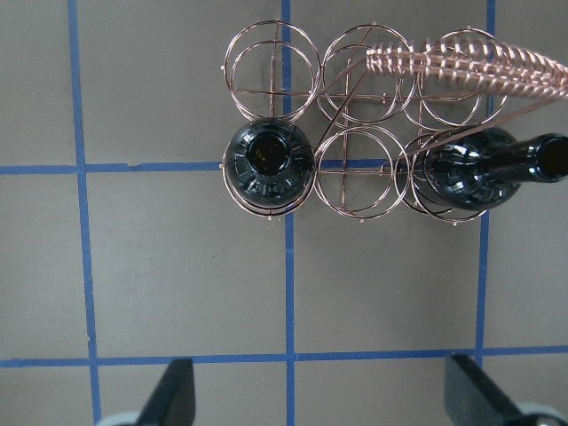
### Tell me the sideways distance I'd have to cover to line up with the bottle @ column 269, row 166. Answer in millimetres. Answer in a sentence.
The side offset from the fingertips to the bottle @ column 269, row 166 works out to 22 mm to the left.

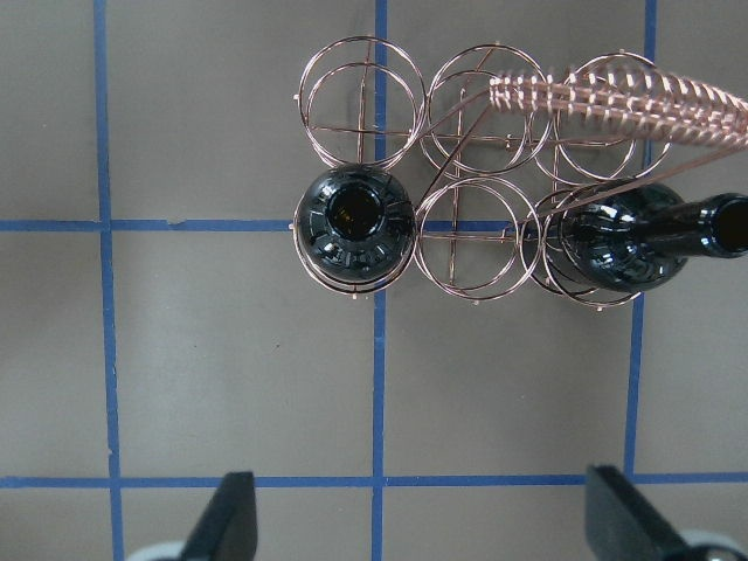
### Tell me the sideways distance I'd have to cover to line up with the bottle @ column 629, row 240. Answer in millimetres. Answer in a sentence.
The side offset from the fingertips to the bottle @ column 629, row 240 works out to 132 mm to the right.

